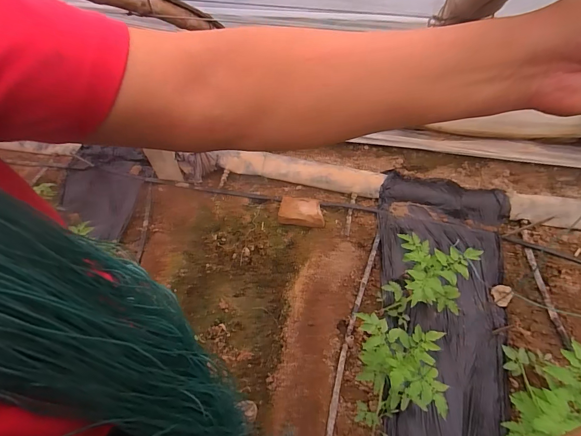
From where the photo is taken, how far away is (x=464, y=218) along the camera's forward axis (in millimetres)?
1304

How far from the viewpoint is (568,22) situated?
191 millimetres

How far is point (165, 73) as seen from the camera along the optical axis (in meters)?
0.23

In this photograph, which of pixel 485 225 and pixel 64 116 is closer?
pixel 64 116

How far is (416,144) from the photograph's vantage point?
1.46 metres

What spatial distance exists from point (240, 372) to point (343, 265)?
55.0cm

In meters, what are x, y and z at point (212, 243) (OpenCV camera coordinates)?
(-0.335, 0.110, 1.447)

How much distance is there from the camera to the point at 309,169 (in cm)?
147.6

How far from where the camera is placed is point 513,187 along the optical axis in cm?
137.9

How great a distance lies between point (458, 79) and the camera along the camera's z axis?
222mm

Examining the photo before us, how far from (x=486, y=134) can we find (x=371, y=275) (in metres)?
0.82

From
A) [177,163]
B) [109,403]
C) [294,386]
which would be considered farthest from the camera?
[177,163]

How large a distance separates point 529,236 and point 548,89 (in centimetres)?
129.5

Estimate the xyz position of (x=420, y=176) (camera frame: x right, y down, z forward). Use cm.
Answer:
(58.1, -18.6, 145.4)

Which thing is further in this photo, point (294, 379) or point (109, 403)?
point (294, 379)

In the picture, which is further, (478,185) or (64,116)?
(478,185)

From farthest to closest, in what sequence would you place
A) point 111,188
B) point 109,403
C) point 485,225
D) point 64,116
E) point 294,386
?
point 111,188 → point 485,225 → point 294,386 → point 109,403 → point 64,116

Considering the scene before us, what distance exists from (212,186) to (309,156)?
1.556ft

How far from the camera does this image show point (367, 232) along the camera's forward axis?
1.33m

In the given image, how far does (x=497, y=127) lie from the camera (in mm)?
1379

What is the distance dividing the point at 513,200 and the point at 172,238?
1.43 m

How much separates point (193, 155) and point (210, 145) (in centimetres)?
127.7

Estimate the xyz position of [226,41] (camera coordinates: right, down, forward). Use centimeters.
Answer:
(-4.7, -12.8, 24.0)
